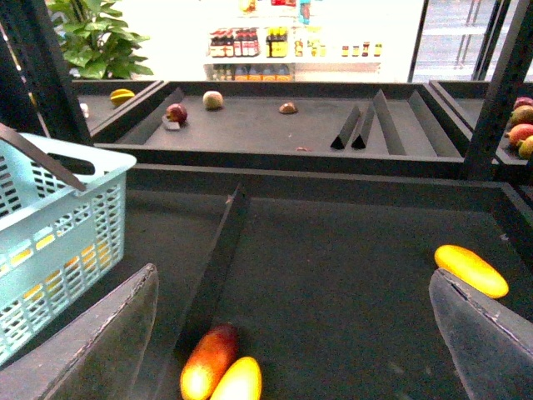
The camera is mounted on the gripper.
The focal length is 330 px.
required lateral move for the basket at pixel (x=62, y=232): left
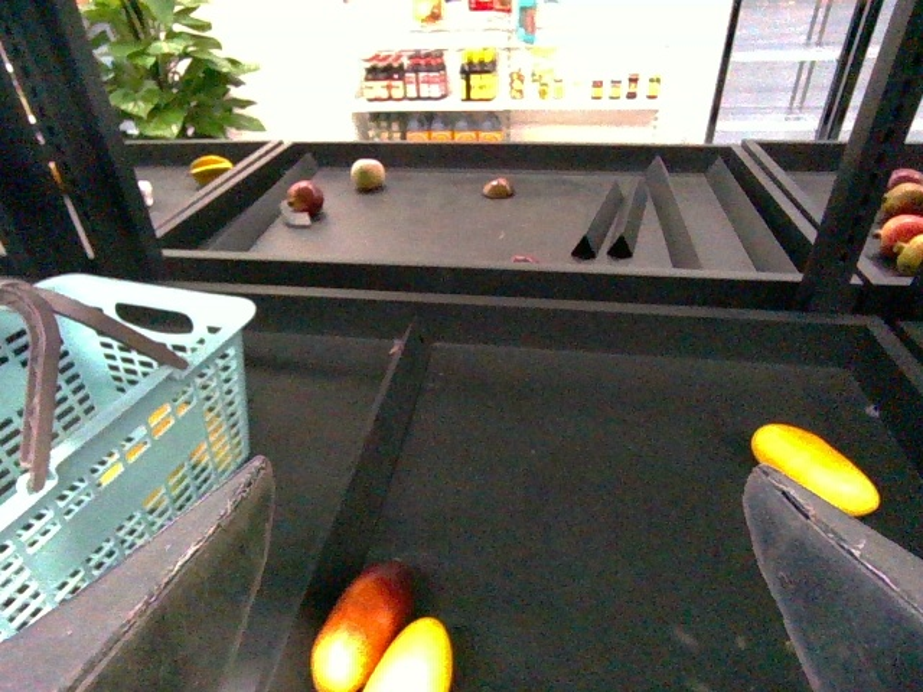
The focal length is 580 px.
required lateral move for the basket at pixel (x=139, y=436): left
